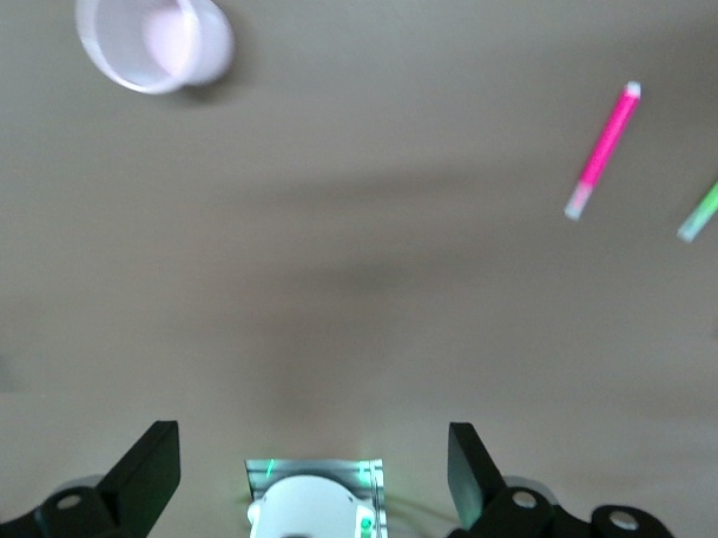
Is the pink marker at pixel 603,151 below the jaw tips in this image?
No.
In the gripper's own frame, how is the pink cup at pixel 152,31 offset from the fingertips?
Left by 6.6 in, up by 9.8 in and forward by 10.9 in.
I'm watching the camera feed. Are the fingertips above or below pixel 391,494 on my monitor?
Above.
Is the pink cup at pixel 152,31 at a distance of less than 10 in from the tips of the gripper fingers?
No.
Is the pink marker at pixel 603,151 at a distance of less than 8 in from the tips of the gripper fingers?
No.
